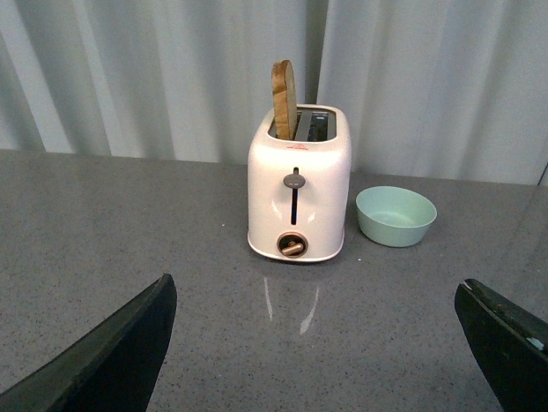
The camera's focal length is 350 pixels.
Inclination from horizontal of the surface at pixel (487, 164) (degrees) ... 86
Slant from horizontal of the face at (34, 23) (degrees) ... 82
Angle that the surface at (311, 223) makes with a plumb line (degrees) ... 1
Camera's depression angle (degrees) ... 30
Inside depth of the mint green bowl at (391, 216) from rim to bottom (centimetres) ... 4.1
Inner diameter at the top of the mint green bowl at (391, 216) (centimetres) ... 11.7
